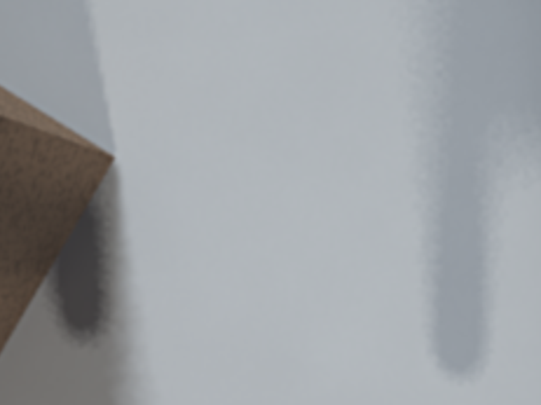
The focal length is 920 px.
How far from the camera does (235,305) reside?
0.13 m

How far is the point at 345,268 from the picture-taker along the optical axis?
129 millimetres

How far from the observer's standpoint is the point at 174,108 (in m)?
0.13

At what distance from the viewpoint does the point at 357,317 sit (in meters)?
0.13

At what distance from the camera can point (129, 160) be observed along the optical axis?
13.2 cm

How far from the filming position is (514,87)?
0.13 m

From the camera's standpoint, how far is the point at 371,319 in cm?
12.8

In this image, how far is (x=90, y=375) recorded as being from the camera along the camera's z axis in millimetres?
131
